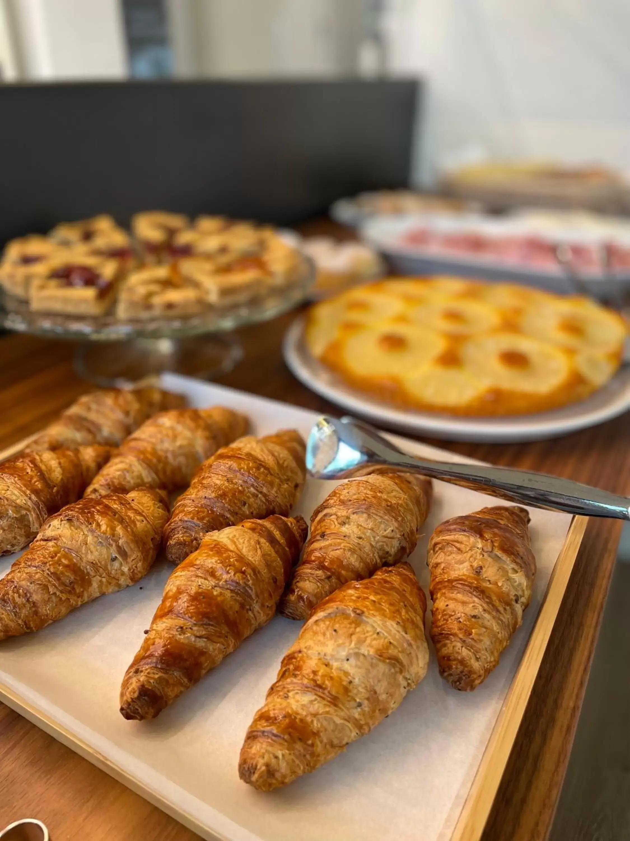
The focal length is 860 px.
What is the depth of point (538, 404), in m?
0.648
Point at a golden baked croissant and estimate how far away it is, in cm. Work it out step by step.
Position in the image: (339, 678)
Edge pixels: (254, 785), (417, 580)
Apparent span = √((417 − 254)² + (785 − 580)²) = 262 px
Physical span ≈ 12.9 cm
Depth = focal length × physical span ÷ apparent span = 860 × 12.9 ÷ 262 = 42.3 cm
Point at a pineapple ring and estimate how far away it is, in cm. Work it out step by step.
Position in the image: (516, 362)
Edge pixels: (459, 351), (569, 372)
Apparent span = √((569 − 459)² + (372 − 351)²) = 112 px
Physical span ≈ 8.9 cm
Depth = focal length × physical span ÷ apparent span = 860 × 8.9 ÷ 112 = 68.3 cm
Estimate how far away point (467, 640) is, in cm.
43.9
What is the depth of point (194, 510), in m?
0.497
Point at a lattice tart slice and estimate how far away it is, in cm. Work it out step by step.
Position in the image: (160, 294)
Edge pixels: (118, 295), (205, 293)
Apparent span = √((205 − 118)² + (295 − 293)²) = 87 px
Physical span ≈ 6.7 cm
Depth = focal length × physical span ÷ apparent span = 860 × 6.7 ÷ 87 = 66.2 cm
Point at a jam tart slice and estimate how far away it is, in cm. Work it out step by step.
Position in the image: (217, 243)
Edge pixels: (169, 245), (262, 241)
Apparent span = √((262 − 169)² + (245 − 241)²) = 93 px
Physical span ≈ 8.8 cm
Depth = focal length × physical span ÷ apparent span = 860 × 8.8 ÷ 93 = 81.4 cm
